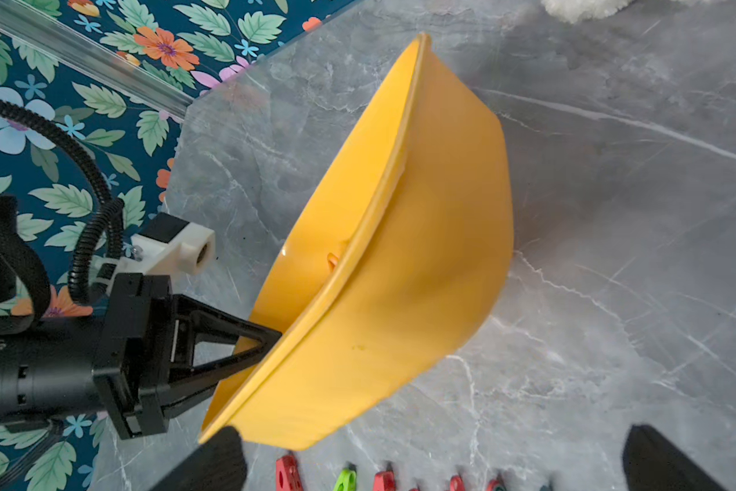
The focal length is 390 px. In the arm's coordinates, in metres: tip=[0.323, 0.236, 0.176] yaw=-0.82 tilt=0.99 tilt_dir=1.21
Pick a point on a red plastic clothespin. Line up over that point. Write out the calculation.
Red plastic clothespin: pixel (289, 486)
Where the gripper would land: (590, 420)
Offset right in the picture ≈ -0.237 m
Offset up in the picture ≈ -0.054 m
Picture right, in the arm's axes = (cos(yaw), sin(yaw)) = (cos(-0.82), sin(-0.82)) = (0.682, -0.731)
Picture up, in the arm's axes = (-sin(yaw), cos(yaw)) = (0.731, 0.682)
Move = offset right × picture right + offset up × picture up = -0.237 × (0.682, -0.731) + (-0.054) × (0.731, 0.682) = (-0.201, 0.136) m
New position = tip + move = (0.323, 0.236) + (-0.201, 0.136) = (0.122, 0.372) m
Distance to move = √((-0.201)² + 0.136²) = 0.243 m
Lined up already (within 0.02 m)? 0.243 ≥ 0.02, so no
